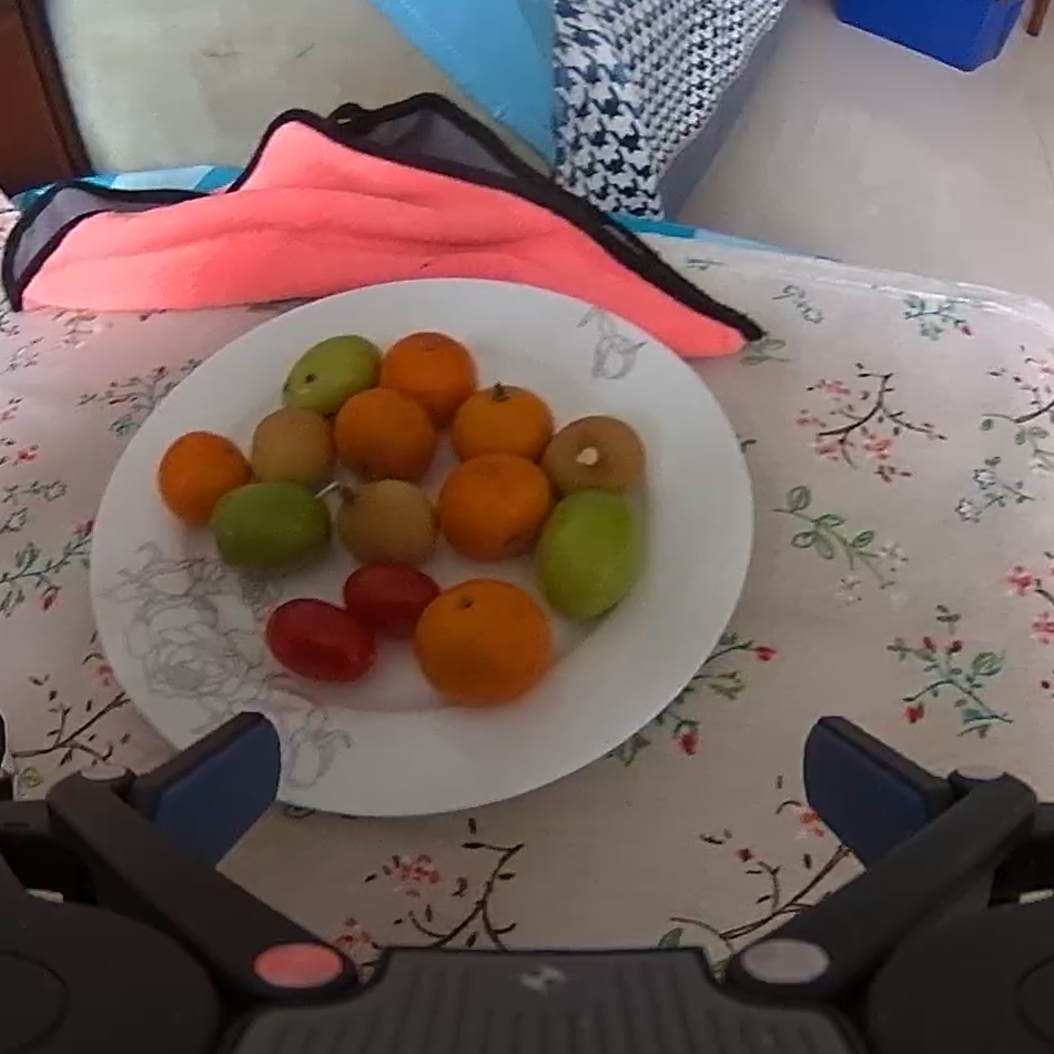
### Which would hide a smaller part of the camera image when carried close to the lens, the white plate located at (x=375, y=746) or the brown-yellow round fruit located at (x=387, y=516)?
the brown-yellow round fruit

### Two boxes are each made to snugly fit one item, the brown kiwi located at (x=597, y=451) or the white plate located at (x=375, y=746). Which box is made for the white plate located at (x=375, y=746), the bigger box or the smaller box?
the bigger box

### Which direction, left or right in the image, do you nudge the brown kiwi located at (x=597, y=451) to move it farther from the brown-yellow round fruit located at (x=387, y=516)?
right

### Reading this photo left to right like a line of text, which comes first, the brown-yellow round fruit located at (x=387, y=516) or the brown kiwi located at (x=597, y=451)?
the brown-yellow round fruit

